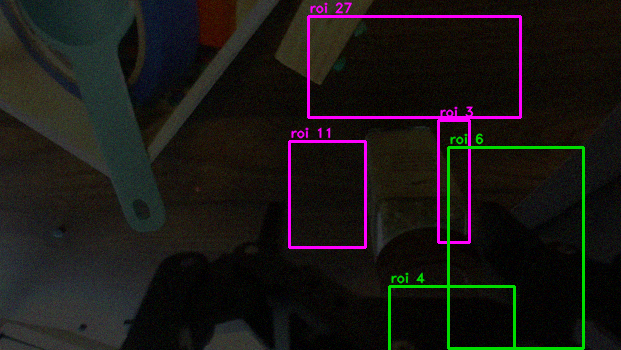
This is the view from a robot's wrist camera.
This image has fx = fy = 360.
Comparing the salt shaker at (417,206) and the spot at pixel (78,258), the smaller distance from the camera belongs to the salt shaker at (417,206).
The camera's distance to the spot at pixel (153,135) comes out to 6.6 in.
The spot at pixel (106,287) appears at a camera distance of 13.4 in.
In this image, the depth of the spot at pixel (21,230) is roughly 11.8 in.
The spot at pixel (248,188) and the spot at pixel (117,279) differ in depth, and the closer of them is the spot at pixel (248,188).
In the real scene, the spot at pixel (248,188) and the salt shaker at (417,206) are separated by 5.4 in, point to point.
